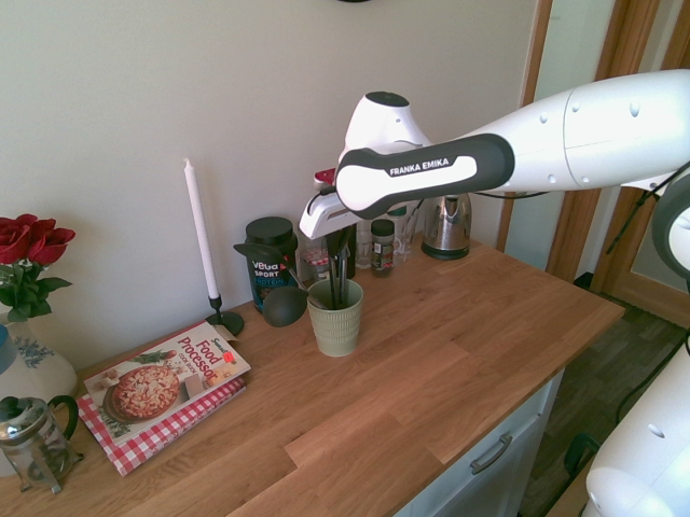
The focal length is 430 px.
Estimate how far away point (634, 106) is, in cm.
38.9
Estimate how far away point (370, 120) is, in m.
0.641
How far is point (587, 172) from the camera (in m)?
0.437
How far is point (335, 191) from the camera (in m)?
0.726
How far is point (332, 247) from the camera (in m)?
0.860
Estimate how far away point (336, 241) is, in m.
0.839
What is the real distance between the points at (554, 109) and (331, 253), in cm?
51.8
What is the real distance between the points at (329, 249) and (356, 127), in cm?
28.6
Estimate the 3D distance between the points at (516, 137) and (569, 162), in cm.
6.0
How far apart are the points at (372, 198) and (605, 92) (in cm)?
28.1
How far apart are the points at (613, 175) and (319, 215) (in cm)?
43.1
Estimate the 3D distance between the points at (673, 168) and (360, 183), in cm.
33.7
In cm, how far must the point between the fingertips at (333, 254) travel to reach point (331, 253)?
1.4
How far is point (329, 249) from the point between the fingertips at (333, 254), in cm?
2.0
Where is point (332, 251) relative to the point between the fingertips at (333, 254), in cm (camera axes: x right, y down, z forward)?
-0.2, -0.6, -2.2
